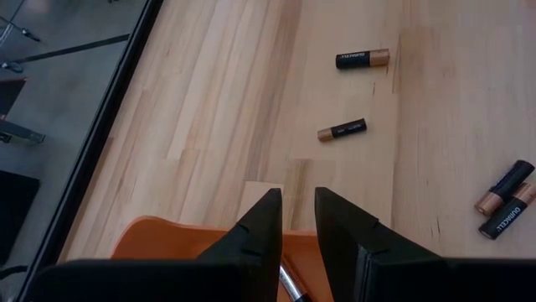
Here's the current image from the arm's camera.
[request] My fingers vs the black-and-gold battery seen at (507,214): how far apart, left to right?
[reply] 14.2 cm right.
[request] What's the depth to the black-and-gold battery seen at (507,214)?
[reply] 17.2 cm.
